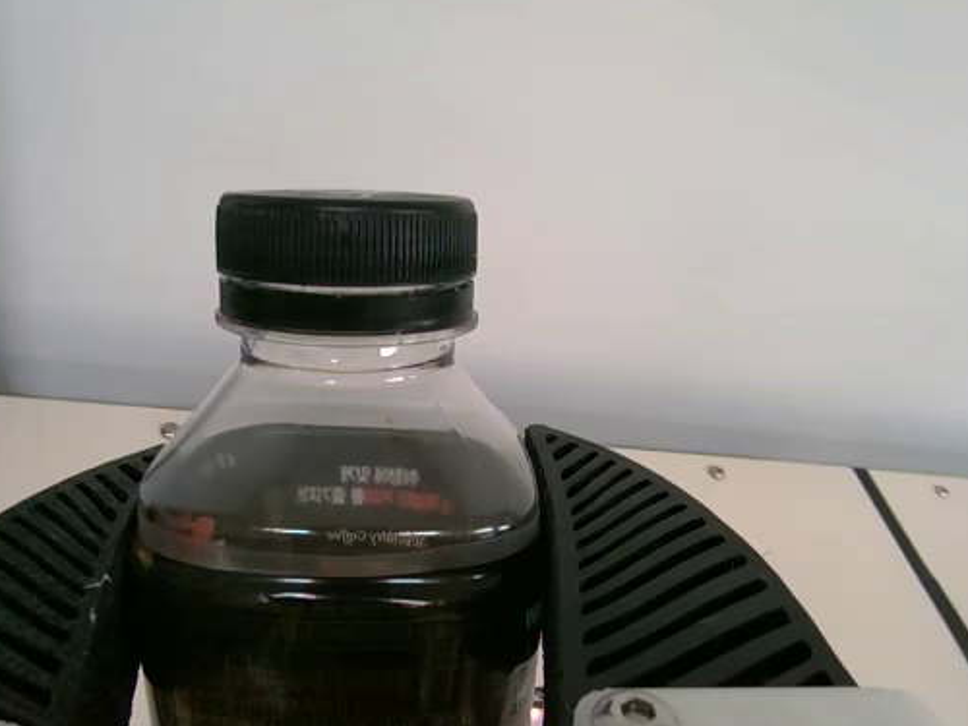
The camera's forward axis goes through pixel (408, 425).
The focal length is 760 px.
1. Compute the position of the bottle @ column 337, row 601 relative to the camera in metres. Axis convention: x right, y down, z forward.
(-0.008, 0.020, 0.087)
